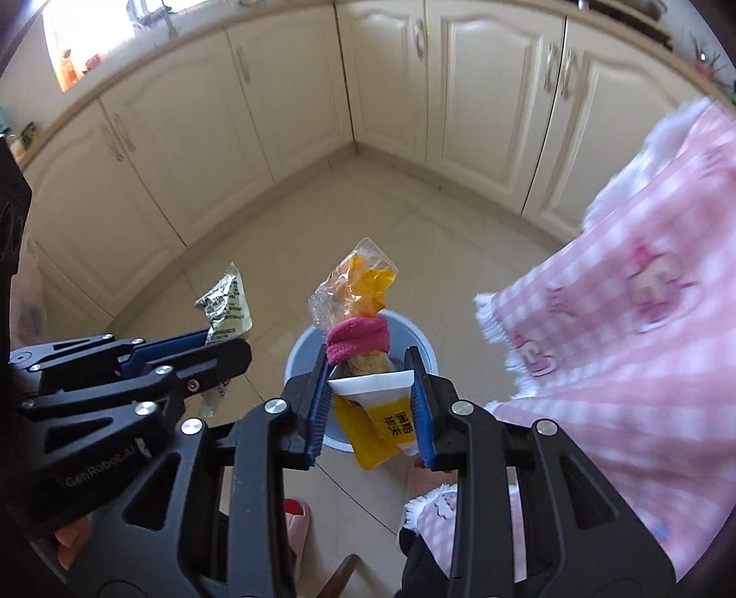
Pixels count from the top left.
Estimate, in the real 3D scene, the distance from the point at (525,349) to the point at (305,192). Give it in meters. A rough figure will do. Looks like 1.10m.
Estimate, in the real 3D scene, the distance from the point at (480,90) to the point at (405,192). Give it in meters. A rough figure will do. Looks like 0.52m.
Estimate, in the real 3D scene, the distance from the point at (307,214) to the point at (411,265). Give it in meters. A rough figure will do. Looks like 0.47m.
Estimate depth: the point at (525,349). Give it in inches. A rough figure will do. The point at (525,349) sits about 9in away.
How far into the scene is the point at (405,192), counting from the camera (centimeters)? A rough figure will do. I'd estimate 109cm.
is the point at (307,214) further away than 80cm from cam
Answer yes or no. yes
